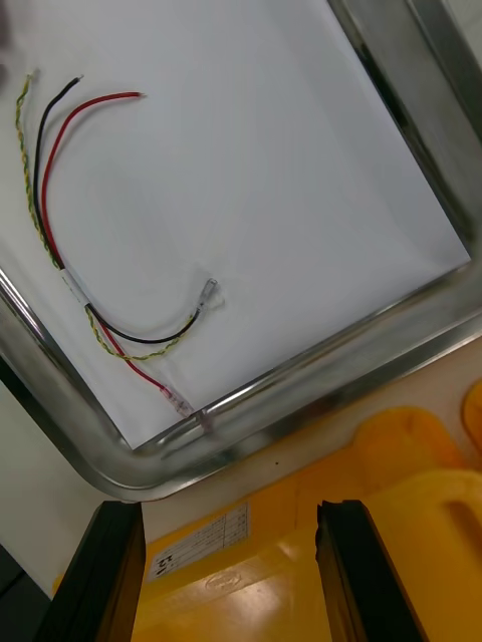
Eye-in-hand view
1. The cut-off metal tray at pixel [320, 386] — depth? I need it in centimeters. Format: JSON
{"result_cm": 19.5}
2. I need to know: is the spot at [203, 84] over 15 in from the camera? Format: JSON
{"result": false}
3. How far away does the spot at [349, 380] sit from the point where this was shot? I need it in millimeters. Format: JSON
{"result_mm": 186}
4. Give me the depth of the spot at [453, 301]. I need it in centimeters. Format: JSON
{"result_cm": 18.5}
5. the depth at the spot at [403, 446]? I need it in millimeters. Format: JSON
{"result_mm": 199}
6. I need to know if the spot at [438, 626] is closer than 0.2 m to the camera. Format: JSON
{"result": false}
